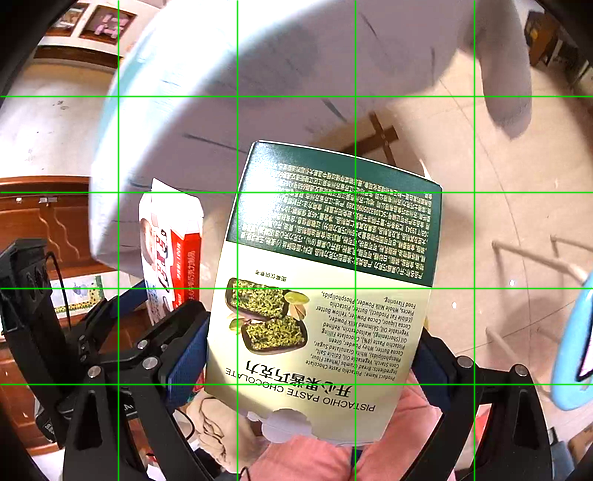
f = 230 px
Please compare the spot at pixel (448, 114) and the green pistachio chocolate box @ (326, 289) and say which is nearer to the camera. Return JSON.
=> {"answer": "green pistachio chocolate box @ (326, 289)"}
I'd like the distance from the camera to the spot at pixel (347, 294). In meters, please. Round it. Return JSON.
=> {"answer_m": 0.08}
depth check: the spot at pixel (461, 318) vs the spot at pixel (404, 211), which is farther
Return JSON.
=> {"answer": "spot at pixel (461, 318)"}
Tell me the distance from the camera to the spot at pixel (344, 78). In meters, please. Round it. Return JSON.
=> {"answer_m": 0.14}
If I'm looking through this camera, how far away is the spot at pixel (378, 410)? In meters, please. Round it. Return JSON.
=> {"answer_m": 0.08}
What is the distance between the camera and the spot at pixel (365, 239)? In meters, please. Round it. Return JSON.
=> {"answer_m": 0.09}
